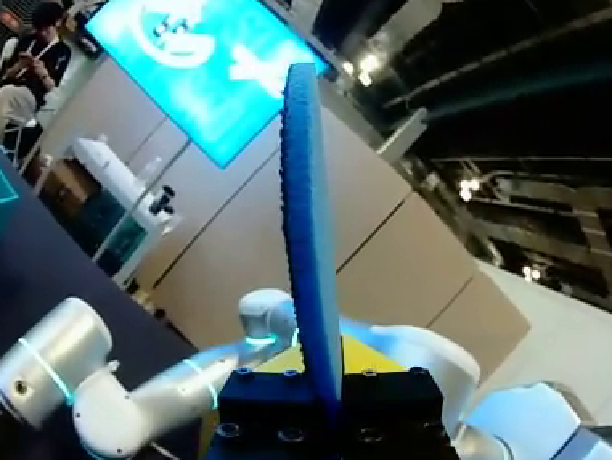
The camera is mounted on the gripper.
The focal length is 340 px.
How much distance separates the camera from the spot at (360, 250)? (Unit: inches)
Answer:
Approximately 84.3 in.
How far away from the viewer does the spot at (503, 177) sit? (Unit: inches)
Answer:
Roughly 229.4 in from the viewpoint.
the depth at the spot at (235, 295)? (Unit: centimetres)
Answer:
Its depth is about 217.3 cm.
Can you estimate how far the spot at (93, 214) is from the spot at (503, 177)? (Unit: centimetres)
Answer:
That's roughly 663.9 cm.
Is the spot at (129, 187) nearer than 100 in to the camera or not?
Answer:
Yes.
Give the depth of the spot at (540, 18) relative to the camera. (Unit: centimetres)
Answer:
Its depth is about 301.5 cm.
